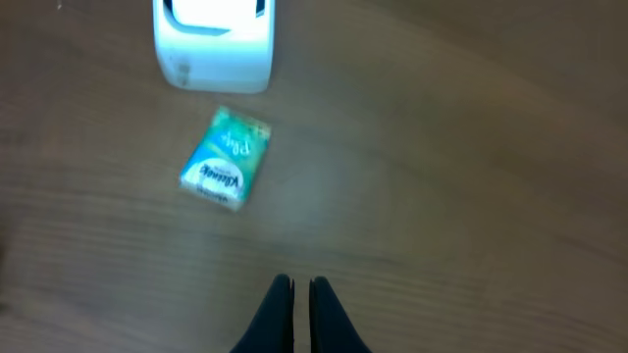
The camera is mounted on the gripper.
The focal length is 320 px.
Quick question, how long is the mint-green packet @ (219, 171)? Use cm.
8.2 cm
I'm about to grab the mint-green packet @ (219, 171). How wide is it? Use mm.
53 mm
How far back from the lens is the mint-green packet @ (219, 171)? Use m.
0.268 m
